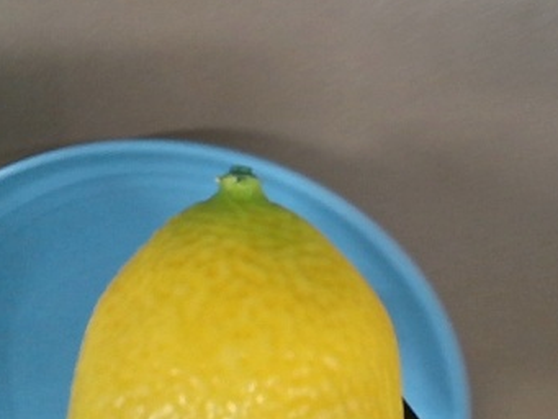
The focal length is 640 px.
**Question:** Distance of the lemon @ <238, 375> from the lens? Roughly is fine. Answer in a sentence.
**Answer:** The estimated depth of the lemon @ <238, 375> from the camera is 4 inches.

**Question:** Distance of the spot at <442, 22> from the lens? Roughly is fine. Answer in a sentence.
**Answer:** The estimated depth of the spot at <442, 22> from the camera is 8 inches.

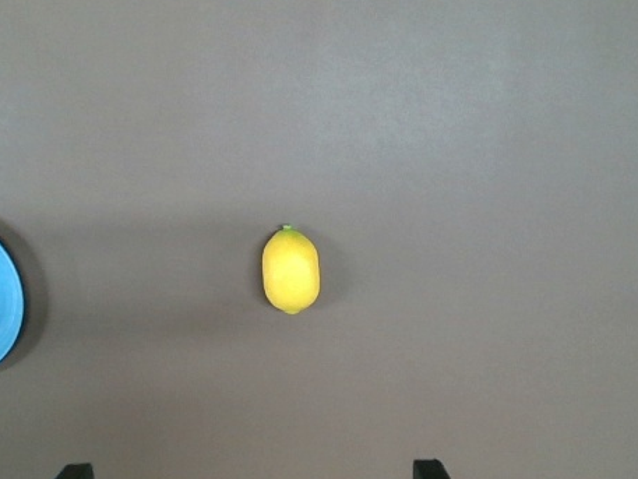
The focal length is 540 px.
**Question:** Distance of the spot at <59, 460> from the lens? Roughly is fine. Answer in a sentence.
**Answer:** The estimated depth of the spot at <59, 460> from the camera is 25 inches.

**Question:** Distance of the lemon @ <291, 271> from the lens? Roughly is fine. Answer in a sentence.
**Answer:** The estimated depth of the lemon @ <291, 271> from the camera is 21 inches.

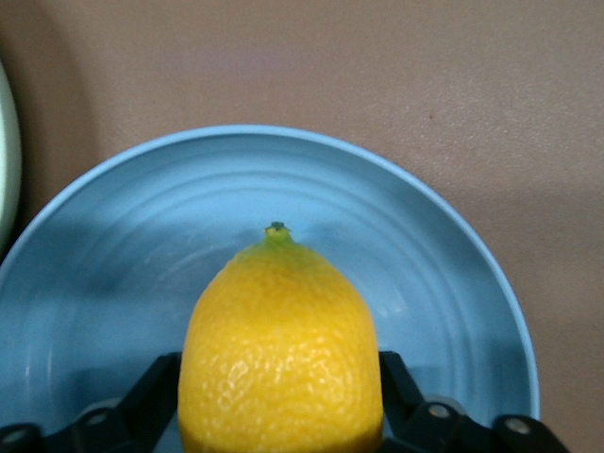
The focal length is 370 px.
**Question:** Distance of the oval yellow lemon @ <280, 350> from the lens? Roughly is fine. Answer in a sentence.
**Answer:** The estimated depth of the oval yellow lemon @ <280, 350> from the camera is 4 inches.

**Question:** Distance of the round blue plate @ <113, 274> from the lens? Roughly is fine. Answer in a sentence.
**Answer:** The estimated depth of the round blue plate @ <113, 274> from the camera is 5 inches.

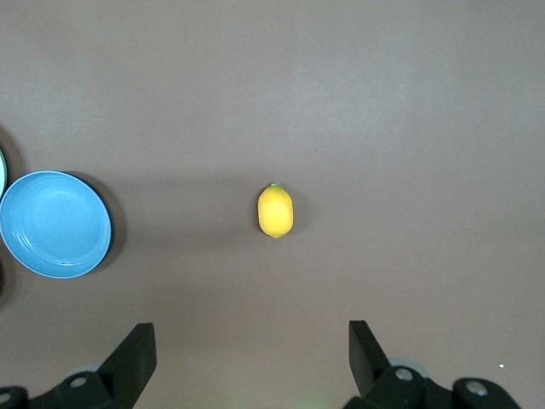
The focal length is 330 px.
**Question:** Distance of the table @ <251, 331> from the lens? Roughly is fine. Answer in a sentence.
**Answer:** The estimated depth of the table @ <251, 331> from the camera is 26 inches.

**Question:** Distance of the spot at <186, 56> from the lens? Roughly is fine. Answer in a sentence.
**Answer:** The estimated depth of the spot at <186, 56> from the camera is 22 inches.

